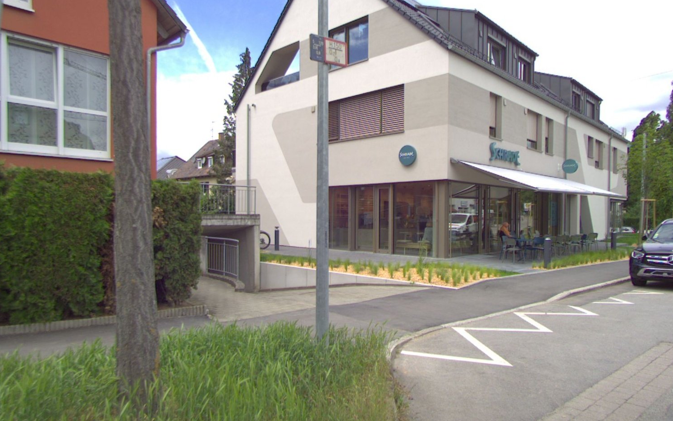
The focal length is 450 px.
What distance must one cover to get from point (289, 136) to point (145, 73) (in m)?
18.8

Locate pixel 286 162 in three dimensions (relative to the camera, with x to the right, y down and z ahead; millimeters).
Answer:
(-2411, -2168, 21164)

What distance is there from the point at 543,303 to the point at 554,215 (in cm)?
1643

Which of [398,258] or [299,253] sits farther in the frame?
[299,253]

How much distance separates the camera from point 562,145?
78.2ft

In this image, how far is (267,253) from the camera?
16.6m

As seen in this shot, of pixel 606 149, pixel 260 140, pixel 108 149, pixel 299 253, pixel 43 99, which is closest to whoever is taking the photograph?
pixel 43 99

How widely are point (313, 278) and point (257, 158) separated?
35.9 feet

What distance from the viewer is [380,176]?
56.9ft

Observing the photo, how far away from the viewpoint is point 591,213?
28416 millimetres

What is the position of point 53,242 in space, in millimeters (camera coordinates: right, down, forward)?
(-3332, 356, 5102)

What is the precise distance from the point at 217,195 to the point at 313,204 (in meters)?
13.5

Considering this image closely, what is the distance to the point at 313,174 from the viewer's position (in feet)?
65.1

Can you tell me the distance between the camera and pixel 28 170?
8560 mm

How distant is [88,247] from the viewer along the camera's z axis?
17.6ft

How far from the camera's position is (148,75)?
7.98 ft

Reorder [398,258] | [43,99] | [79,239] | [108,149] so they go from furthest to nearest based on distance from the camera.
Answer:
[398,258]
[108,149]
[43,99]
[79,239]

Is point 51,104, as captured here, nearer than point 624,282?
Yes

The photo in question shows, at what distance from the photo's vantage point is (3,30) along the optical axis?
52.9 inches

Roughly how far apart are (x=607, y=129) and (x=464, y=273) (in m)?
24.9

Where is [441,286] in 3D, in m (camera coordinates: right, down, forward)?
(2.36, 1.64, 10.14)

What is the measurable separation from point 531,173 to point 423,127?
15.8 feet
